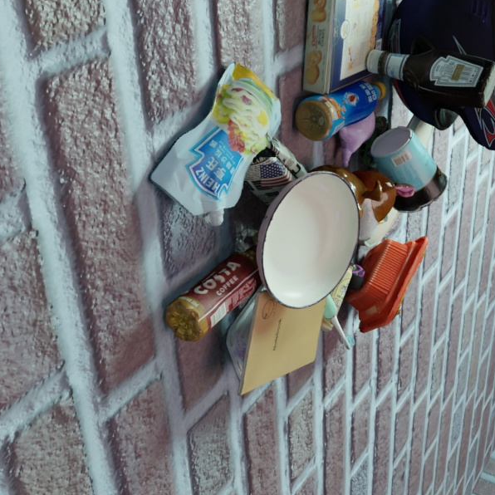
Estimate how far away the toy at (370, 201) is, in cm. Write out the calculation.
Opposite edges: (324, 165), (377, 244)
Physical size ≈ 15.1 cm
Size in pixels = √((377 - 324)² + (244 - 165)²) = 95 px
Focal length ≈ 760 px
Distance from the camera = focal length × physical size / size in pixels = 760 × 15.1 / 95 = 120.8 cm
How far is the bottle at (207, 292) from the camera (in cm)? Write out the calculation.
Opposite edges: (165, 323), (255, 252)
Physical size ≈ 14.9 cm
Size in pixels = √((255 - 165)² + (323 - 252)²) = 115 px
Distance from the camera = focal length × physical size / size in pixels = 760 × 14.9 / 115 = 98.5 cm
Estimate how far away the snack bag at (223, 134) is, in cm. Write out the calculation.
Opposite edges: (265, 84), (180, 205)
Physical size ≈ 17.6 cm
Size in pixels = √((265 - 180)² + (205 - 84)²) = 148 px
Distance from the camera = focal length × physical size / size in pixels = 760 × 17.6 / 148 = 90.4 cm
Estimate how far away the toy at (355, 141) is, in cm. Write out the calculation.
Opposite edges: (375, 116), (341, 162)
Physical size ≈ 9.5 cm
Size in pixels = √((375 - 341)² + (162 - 116)²) = 57 px
Distance from the camera = focal length × physical size / size in pixels = 760 × 9.5 / 57 = 126.7 cm
